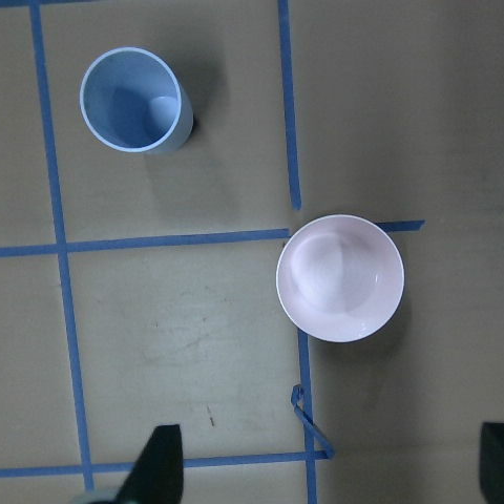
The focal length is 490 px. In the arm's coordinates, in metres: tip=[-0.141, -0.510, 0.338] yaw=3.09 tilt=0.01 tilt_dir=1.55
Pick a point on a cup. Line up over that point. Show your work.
Cup: pixel (135, 104)
Going straight down, the gripper lands at: (308, 273)
Gap right in the picture ~ -0.164 m
Gap up in the picture ~ 0.167 m
Picture right, in the arm's axes = (cos(yaw), sin(yaw)) = (cos(3.09), sin(3.09)) = (-0.999, 0.052)
Picture up, in the arm's axes = (-sin(yaw), cos(yaw)) = (-0.052, -0.999)
Move = gap right * picture right + gap up * picture up = -0.164 * (-0.999, 0.052) + 0.167 * (-0.052, -0.999) = (0.155, -0.175) m
New position = tip + move = (-0.141, -0.510) + (0.155, -0.175) = (0.014, -0.685) m
Distance to move = sqrt(0.155**2 + (-0.175)**2) = 0.234 m
Lined up already (within 0.02 m)? 0.234 >= 0.02, so no
